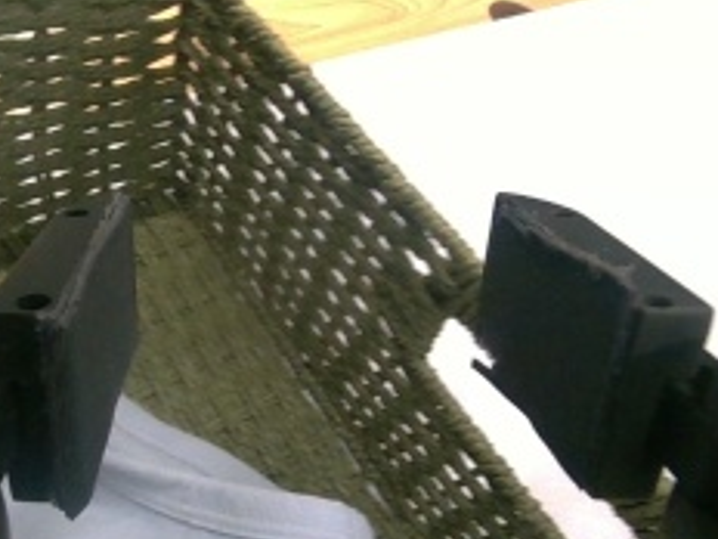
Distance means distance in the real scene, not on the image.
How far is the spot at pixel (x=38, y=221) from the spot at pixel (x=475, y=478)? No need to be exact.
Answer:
Straight line: 20cm.
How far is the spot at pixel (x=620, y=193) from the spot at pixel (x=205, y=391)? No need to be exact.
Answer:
Straight line: 29cm.
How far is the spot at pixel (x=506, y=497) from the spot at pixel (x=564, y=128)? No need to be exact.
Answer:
Straight line: 31cm.
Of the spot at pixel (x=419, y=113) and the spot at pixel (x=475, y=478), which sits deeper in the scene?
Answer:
The spot at pixel (x=419, y=113) is further.
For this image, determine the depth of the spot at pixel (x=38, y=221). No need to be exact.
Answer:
The camera is 28cm from the spot at pixel (x=38, y=221).
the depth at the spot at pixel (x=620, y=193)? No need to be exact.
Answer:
Looks like 43cm.
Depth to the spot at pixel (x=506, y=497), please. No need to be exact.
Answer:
Somewhere near 21cm.
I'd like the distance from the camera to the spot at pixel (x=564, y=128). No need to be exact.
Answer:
46cm or so.
